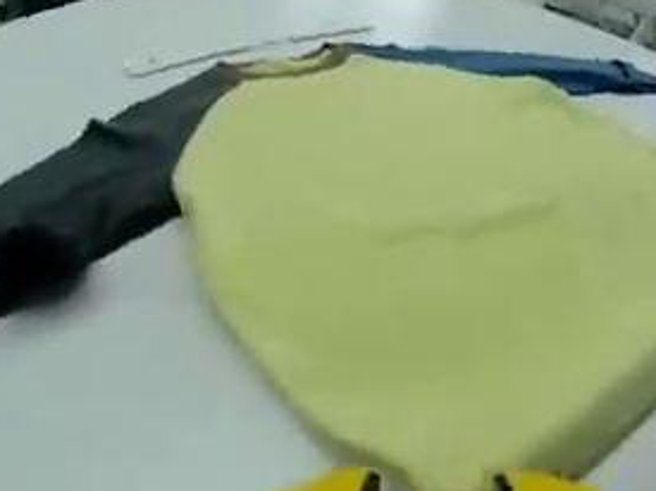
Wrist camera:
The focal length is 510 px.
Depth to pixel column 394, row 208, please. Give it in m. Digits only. 0.268
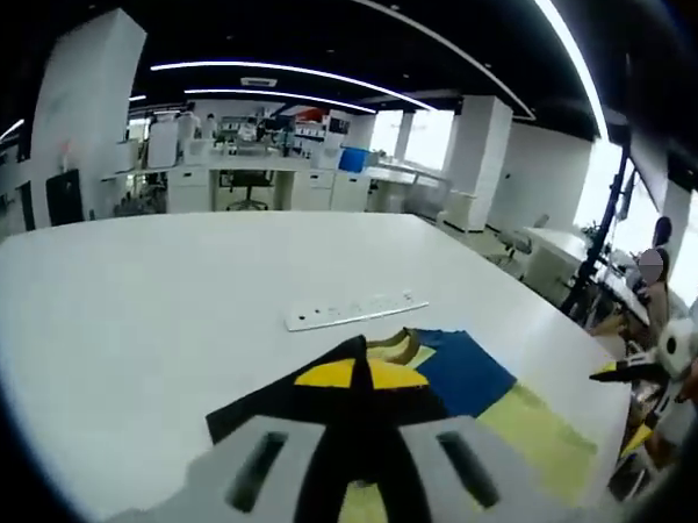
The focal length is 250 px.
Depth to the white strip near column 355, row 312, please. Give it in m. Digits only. 0.444
